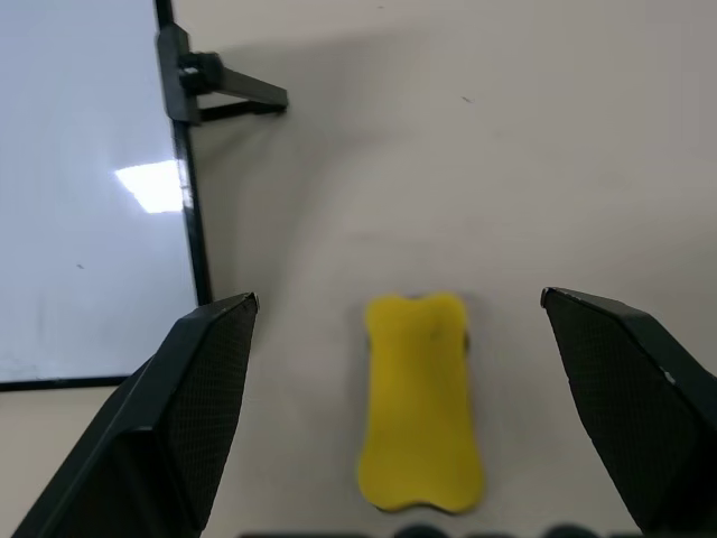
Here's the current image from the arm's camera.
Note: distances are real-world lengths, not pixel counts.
- What's the as-the-crow-flies distance from the spot at 400,340 to the spot at 342,363? Tell me briefly.
- 3 cm or so.
- Point to the yellow eraser, then give the depth in centimeters.
- 420,400, 16 cm
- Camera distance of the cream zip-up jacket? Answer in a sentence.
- I can't find the cream zip-up jacket in this picture.
